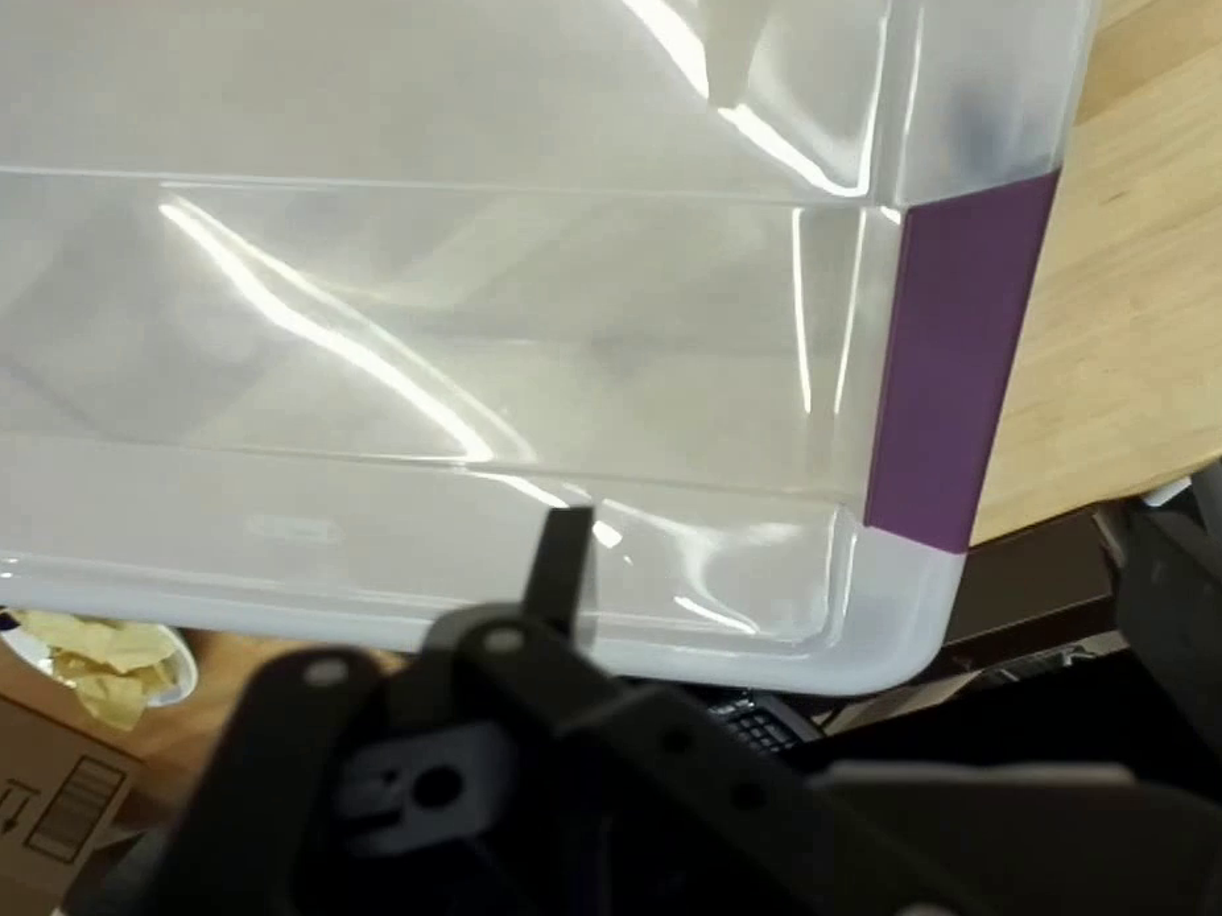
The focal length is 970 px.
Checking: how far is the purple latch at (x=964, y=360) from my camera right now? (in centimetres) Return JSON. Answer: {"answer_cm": 23.2}
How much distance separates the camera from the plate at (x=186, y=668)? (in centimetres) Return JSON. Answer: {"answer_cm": 65.5}
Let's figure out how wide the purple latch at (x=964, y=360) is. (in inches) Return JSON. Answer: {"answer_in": 1.2}
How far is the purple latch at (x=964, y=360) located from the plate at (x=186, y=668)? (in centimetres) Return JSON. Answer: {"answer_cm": 61.0}
